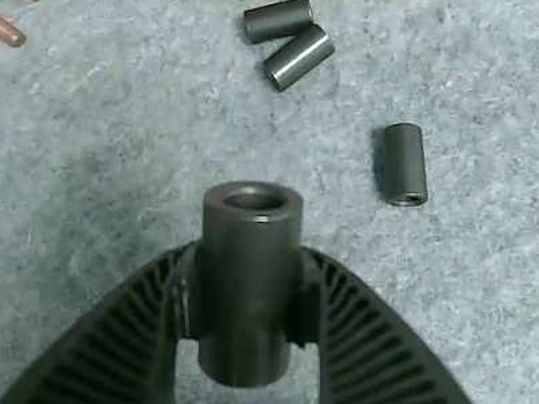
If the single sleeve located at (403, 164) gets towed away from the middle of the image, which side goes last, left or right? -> Left.
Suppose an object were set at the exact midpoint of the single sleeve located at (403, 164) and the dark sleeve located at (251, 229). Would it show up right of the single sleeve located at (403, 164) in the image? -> No.
